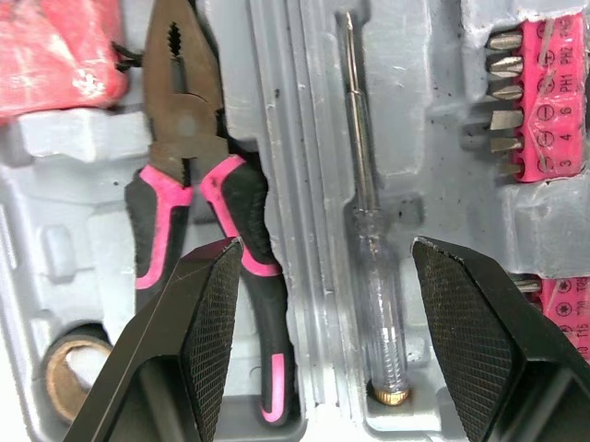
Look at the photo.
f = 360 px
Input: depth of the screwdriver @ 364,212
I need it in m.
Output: 0.122 m
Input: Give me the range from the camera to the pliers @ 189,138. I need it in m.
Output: 0.123 m
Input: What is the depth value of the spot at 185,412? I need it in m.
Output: 0.064 m
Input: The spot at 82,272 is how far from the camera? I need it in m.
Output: 0.141 m
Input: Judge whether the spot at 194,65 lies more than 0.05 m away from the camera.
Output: yes
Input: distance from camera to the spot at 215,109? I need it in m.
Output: 0.122 m
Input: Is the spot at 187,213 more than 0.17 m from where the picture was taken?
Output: no
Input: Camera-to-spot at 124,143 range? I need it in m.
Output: 0.129 m
